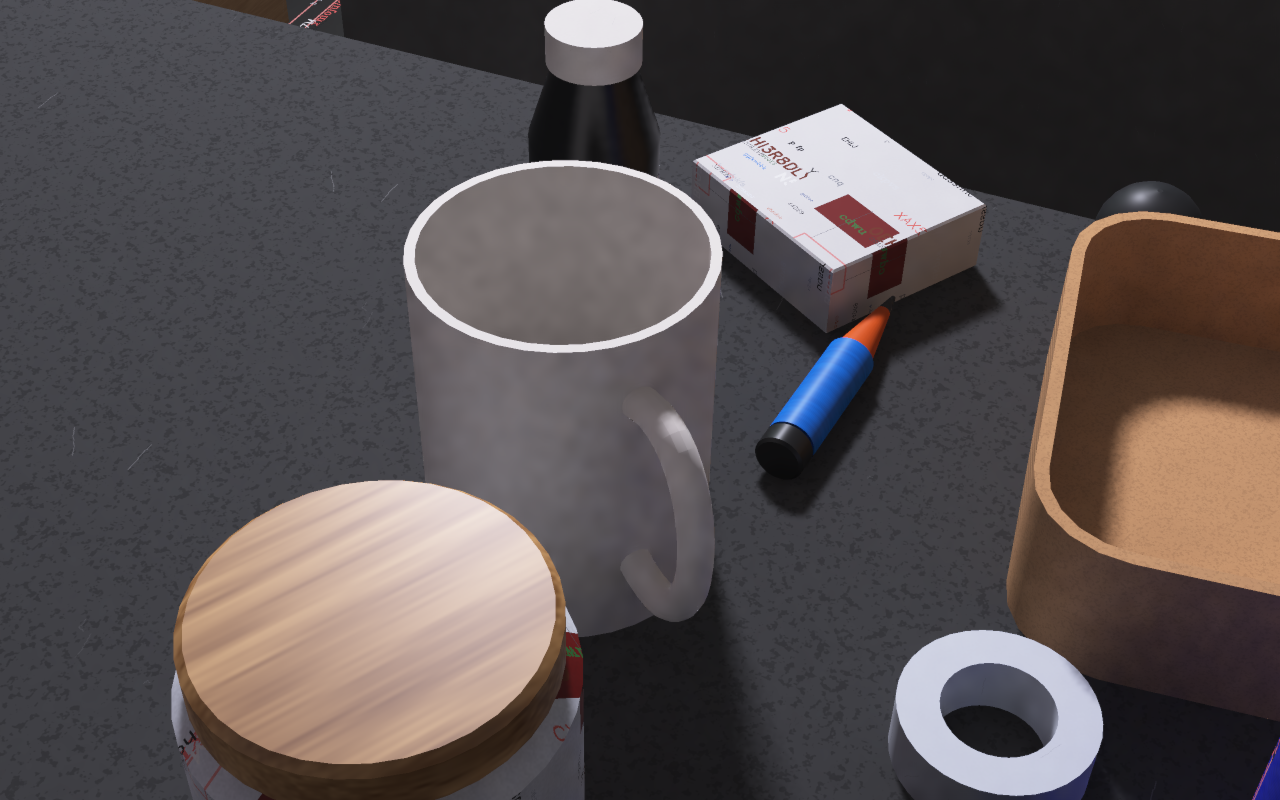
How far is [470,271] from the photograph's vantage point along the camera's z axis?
49.4cm

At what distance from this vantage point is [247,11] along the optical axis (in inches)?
76.93

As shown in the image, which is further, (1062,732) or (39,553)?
(39,553)

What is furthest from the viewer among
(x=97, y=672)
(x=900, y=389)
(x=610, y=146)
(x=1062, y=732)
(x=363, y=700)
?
(x=900, y=389)

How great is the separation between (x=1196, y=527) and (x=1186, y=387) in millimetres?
68

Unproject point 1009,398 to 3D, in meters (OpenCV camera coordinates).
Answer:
(0.128, -0.001, 0.578)

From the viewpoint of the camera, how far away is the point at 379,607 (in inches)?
13.48

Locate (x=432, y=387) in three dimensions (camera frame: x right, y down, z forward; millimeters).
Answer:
(-56, -3, 454)

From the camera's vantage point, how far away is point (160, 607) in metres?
0.502

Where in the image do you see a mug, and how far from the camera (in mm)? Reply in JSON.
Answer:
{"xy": [577, 400], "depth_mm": 433}

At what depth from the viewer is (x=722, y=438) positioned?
561mm

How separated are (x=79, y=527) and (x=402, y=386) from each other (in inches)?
4.59

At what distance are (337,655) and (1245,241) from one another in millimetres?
371

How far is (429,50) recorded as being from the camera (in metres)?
1.157

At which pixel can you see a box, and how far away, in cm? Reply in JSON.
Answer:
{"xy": [837, 215], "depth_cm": 60.8}

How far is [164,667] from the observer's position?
0.486m

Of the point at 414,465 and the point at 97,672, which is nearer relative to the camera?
the point at 97,672

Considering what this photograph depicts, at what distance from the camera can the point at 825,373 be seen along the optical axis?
0.560 meters

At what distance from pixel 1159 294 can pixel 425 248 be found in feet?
0.903
